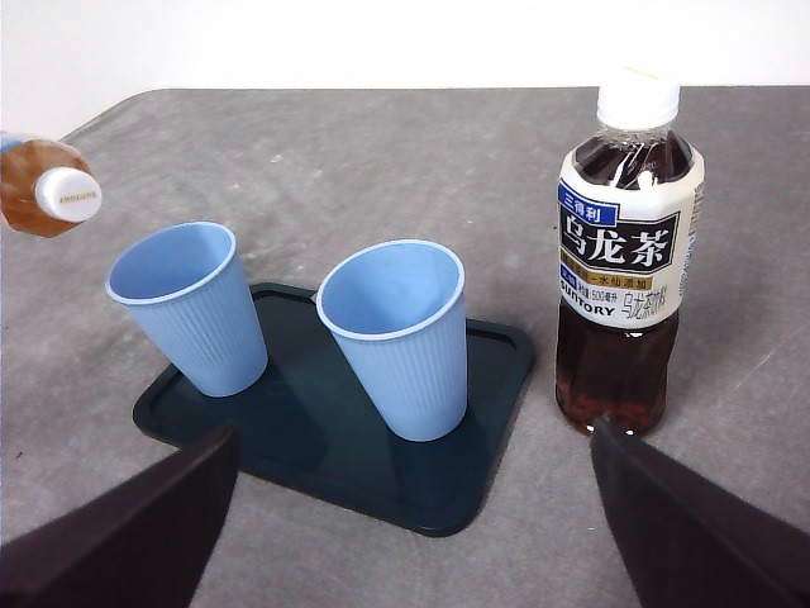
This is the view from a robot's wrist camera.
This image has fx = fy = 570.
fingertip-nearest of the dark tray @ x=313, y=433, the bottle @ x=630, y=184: the bottle
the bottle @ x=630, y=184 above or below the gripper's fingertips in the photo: above
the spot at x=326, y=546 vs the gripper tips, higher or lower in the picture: lower
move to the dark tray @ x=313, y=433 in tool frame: 6.8 cm to the left, 14.5 cm down, 21.5 cm forward
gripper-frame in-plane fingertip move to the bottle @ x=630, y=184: 8.3 cm to the right, 3.5 cm up
